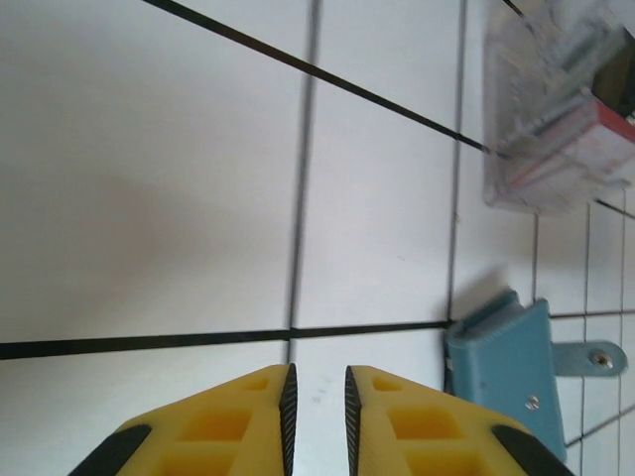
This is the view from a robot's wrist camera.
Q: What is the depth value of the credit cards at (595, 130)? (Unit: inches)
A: It's 7.7 in away.
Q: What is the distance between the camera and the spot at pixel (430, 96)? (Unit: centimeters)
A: Close to 19.6 cm.
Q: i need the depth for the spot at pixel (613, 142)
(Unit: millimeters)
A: The camera is 211 mm from the spot at pixel (613, 142).
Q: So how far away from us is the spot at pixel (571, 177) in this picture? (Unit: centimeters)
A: 21.9 cm from the camera.
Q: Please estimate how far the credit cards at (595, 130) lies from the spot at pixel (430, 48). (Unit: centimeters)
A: They're about 9.3 cm apart.
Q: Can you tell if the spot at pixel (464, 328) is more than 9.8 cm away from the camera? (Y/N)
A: Y.
